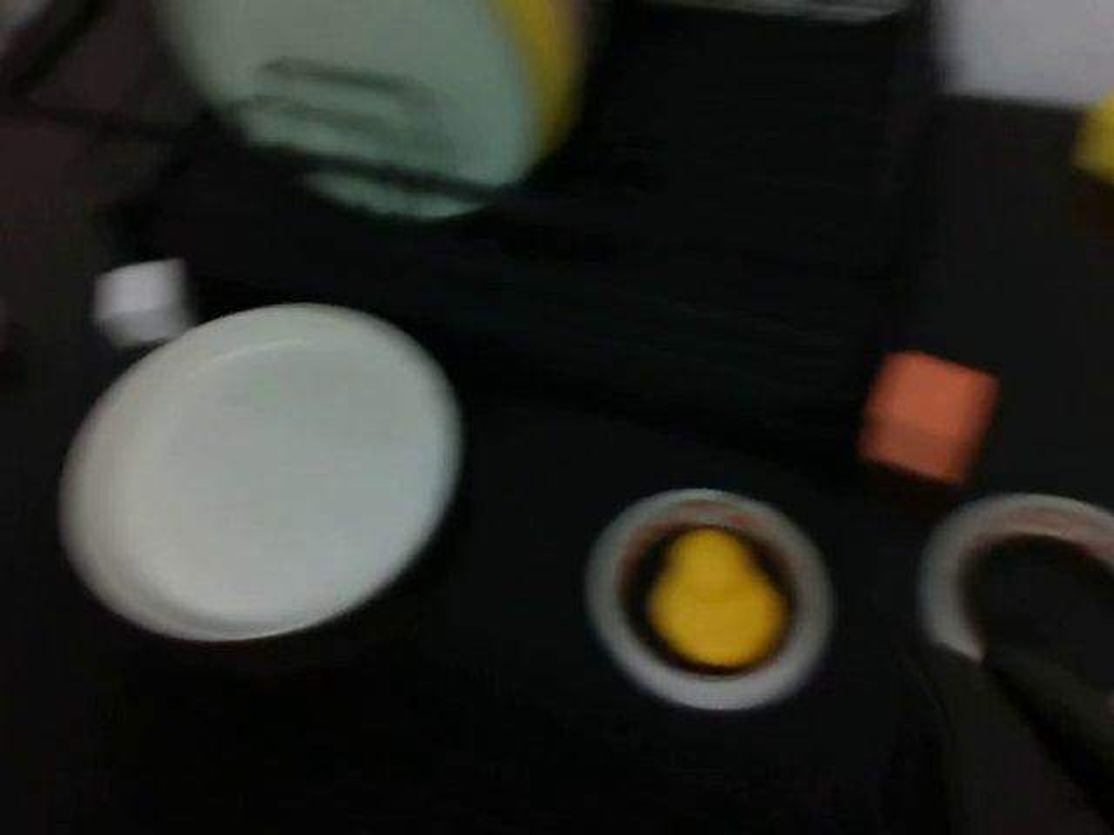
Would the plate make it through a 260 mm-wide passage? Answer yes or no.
Yes
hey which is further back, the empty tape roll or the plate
The plate
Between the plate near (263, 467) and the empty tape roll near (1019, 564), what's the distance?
348 mm
